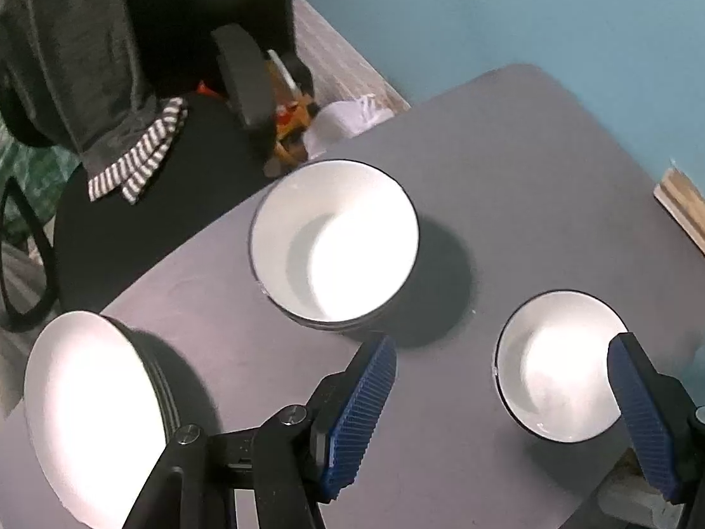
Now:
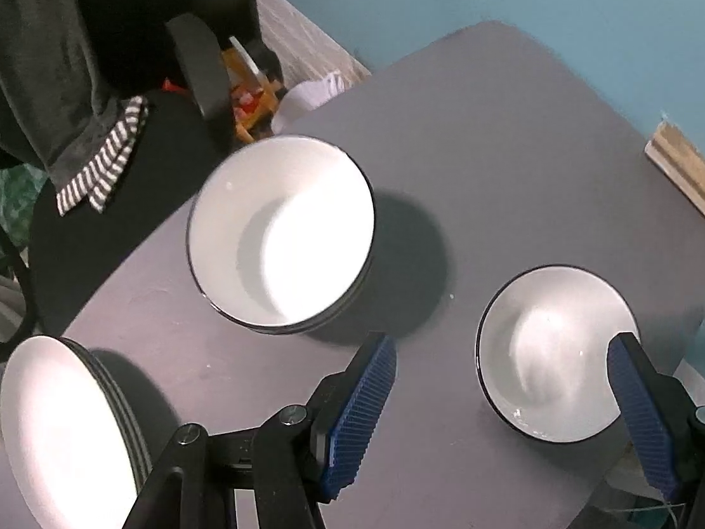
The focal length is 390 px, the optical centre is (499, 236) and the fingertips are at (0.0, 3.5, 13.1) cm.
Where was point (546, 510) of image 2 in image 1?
[545, 508]
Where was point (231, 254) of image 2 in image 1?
[283, 257]
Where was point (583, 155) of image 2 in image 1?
[598, 195]
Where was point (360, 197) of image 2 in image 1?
[406, 220]
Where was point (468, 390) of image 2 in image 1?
[483, 394]
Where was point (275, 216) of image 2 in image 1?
[323, 228]
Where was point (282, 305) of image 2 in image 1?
[323, 306]
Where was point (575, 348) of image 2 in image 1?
[581, 364]
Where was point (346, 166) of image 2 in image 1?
[394, 191]
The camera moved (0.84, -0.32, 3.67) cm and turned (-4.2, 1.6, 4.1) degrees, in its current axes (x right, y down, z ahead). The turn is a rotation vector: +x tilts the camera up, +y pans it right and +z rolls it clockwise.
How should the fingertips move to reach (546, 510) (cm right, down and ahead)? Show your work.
Match in image 1: (545, 508)
Lens distortion: large, but it mostly cancels out here
With the camera's turn undone = (545, 508) rotated by (4.2, -1.6, -4.1) degrees = (550, 463)
Shift in y = 463 - 510 = -47 px
Pixels from centre = 463 - 236 = 227 px
Depth = (focal length * move down - pixels from centre * move ahead) / shift = (390 * (-0.32) - 227 * 3.67) / (-47) = (-124.8 - 833.09) / (-47) = -957.89 / (-47) = 20.4 cm
Right of the camera ≈ 3.0 cm
Down from the camera ≈ 17.6 cm
Offset = (right, down, depth) - fingertips = (3.0, 17.6, 20.4) - (0.0, 3.5, 13.1) = (3.0, 14.1, 7.3) cm
Between the fingers? no
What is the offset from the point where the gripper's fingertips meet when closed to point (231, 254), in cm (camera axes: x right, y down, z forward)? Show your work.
Match in image 1: (283, 257)
Lens distortion: too large to triangulate
Depth by eye ≈ 19.1 cm
Right of the camera ≈ -15.8 cm
Down from the camera ≈ 1.1 cm
Offset = (right, down, depth) - fingertips = (-15.8, 1.1, 19.1) - (0.0, 3.5, 13.1) = (-15.8, -2.4, 6.0) cm
Between the fingers? no
